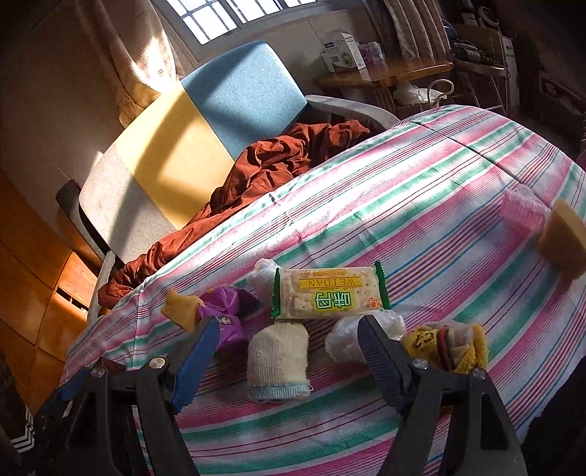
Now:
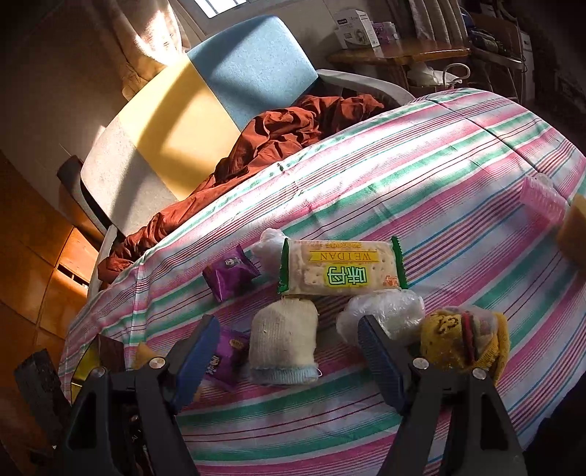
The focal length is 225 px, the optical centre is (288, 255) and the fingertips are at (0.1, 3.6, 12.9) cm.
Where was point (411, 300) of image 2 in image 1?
[392, 319]
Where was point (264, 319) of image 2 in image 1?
[259, 342]
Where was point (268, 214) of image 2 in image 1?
[261, 244]
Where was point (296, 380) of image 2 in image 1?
[290, 395]
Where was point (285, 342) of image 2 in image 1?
[278, 361]
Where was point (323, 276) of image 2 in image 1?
[311, 302]
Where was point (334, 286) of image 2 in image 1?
[321, 310]
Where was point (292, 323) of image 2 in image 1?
[285, 345]
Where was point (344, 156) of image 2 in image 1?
[331, 185]
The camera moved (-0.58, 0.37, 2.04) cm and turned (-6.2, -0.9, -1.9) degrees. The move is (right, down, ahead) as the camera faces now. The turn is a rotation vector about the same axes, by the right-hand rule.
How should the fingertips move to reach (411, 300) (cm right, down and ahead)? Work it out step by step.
Match in image 1: (392, 319)
Lens distortion: too large to triangulate
Depth ≈ 14.1 cm
Right of the camera ≈ 8.8 cm
Down from the camera ≈ 3.2 cm
From the fingertips = (right, down, depth) - fingertips = (8.8, 3.2, 14.1) - (0.1, 3.6, 12.9) = (8.7, -0.4, 1.2) cm
Would the fingertips close on that exact spot? no
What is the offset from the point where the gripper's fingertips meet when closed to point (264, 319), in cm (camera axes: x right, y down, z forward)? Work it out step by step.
Match in image 1: (259, 342)
Lens distortion: small
Without the rotation = (259, 342) rotated by (6.2, 0.9, 1.9) degrees = (261, 314)
Disparity in y = 314 - 319 = -5 px, too small to triangulate
Depth ≈ 17.6 cm
Right of the camera ≈ -1.9 cm
Down from the camera ≈ 5.2 cm
From the fingertips = (right, down, depth) - fingertips = (-1.9, 5.2, 17.6) - (0.1, 3.6, 12.9) = (-2.0, 1.6, 4.7) cm
Would the fingertips close on that exact spot? no
